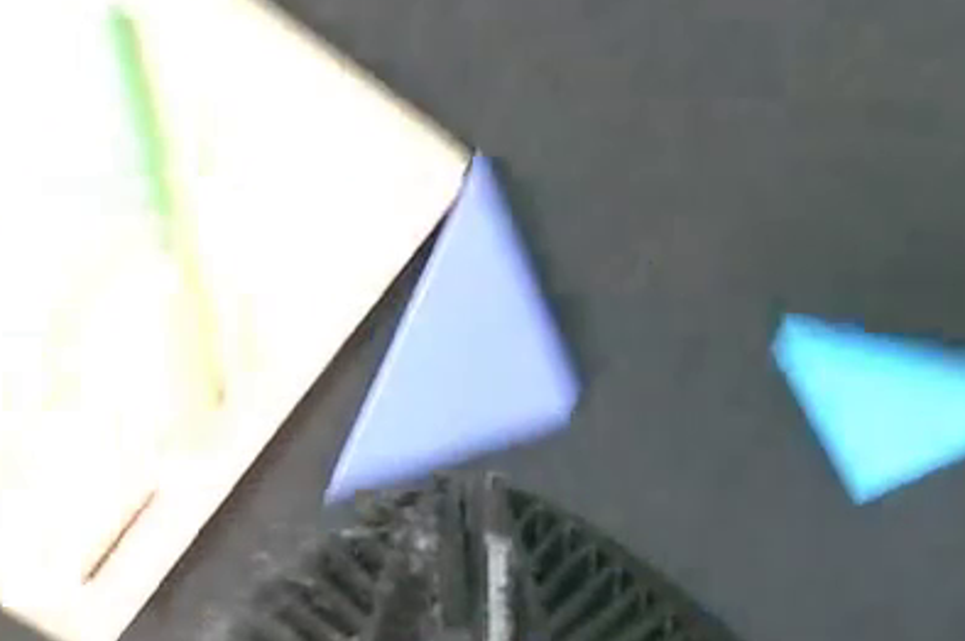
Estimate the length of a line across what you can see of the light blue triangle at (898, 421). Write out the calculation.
Real size ≈ 3.1 cm
Opposite edges: (883, 496), (916, 340)
Apparent size = √((916 - 883)² + (496 - 340)²) = 159 px
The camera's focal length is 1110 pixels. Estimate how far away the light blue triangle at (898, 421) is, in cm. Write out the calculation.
Depth = focal length · real size / apparent size = 1110 · 3.1 / 159 = 21.6 cm
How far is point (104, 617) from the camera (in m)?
0.219
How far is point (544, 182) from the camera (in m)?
0.192
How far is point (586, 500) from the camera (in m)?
0.214
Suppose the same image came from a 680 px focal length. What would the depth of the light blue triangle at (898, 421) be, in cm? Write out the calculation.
Depth = focal length · real size / apparent size = 680 · 3.1 / 159 = 13.3 cm
